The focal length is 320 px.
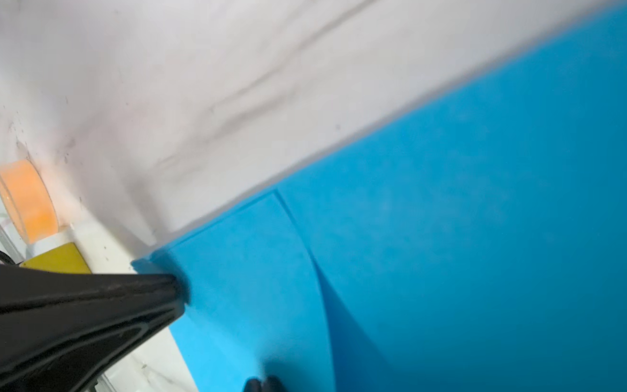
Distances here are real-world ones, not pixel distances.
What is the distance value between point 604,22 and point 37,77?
6.87 inches

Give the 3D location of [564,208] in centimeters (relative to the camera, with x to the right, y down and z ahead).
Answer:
(2.8, 0.2, 4.2)

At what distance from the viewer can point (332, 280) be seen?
64 mm

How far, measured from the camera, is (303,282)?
69 mm

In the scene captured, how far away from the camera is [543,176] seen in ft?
0.139

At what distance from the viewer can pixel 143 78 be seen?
0.078 metres

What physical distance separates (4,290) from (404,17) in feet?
0.347

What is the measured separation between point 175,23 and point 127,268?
11.1cm

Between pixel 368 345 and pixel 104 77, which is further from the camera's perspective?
pixel 104 77

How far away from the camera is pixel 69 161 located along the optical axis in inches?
5.26

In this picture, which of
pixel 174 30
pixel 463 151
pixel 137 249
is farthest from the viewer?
pixel 137 249

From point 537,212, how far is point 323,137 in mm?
30

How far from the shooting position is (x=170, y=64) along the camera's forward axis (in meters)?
0.070

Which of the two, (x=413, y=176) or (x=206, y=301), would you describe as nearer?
(x=413, y=176)

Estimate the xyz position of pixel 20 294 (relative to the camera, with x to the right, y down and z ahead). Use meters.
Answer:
(-0.078, 0.025, 0.072)

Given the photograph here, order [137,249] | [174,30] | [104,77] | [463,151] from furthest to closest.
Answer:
[137,249] > [104,77] > [174,30] > [463,151]

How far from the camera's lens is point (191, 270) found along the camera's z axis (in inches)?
3.82

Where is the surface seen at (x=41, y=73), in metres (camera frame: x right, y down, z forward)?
(-0.114, -0.048, 0.119)

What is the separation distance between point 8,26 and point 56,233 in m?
0.124

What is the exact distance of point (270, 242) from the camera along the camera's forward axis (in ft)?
0.234

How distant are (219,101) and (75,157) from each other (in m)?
0.107

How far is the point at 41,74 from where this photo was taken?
0.119m

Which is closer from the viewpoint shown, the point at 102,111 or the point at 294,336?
the point at 294,336
